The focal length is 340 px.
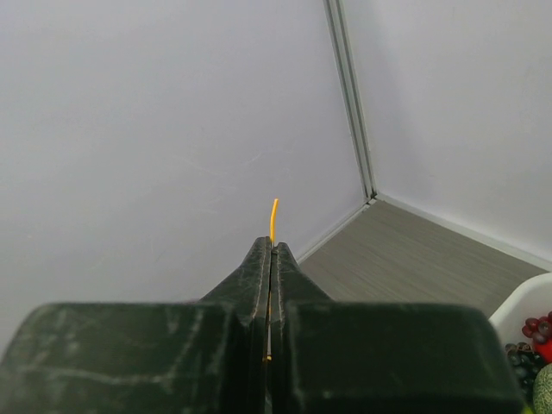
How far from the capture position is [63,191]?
0.585m

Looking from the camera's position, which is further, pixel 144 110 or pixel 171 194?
pixel 171 194

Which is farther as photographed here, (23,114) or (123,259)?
(123,259)

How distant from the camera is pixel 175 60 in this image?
0.610 m

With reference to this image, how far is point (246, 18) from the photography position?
0.652 meters

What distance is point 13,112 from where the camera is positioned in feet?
1.668

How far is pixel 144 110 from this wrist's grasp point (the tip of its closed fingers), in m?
0.554

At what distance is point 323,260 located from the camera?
2.861ft

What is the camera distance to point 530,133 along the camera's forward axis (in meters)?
0.575

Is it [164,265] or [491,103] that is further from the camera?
[164,265]

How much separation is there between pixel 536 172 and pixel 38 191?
0.873 meters

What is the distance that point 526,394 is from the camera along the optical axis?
47.6 centimetres

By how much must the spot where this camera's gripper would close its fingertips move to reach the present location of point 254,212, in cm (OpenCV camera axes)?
(-5.4, -0.3, 67.9)

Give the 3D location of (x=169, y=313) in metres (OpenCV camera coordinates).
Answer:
(-0.011, 0.011, 0.034)

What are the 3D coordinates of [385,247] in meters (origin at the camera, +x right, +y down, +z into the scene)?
(0.270, 0.103, 0.840)

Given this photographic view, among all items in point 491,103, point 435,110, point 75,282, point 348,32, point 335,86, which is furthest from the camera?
point 335,86

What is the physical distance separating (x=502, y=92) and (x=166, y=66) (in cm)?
58.8

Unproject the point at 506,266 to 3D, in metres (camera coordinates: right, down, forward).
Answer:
(0.480, 0.126, 0.699)

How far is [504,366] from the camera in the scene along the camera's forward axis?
0.032m

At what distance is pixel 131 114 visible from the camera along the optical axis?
1.973 ft

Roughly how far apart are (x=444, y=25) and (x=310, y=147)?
0.380 metres

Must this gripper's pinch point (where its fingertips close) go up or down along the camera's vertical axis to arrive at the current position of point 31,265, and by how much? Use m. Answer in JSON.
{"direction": "down", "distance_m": 0.087}

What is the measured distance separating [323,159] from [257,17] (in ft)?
1.225

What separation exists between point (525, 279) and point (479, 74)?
0.409 meters

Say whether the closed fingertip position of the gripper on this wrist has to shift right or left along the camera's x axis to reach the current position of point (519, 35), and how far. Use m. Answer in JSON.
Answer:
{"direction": "right", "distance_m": 0.370}

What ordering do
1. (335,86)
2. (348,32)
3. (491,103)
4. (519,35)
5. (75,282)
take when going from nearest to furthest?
(519,35), (491,103), (75,282), (348,32), (335,86)

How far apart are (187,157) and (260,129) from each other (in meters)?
0.177
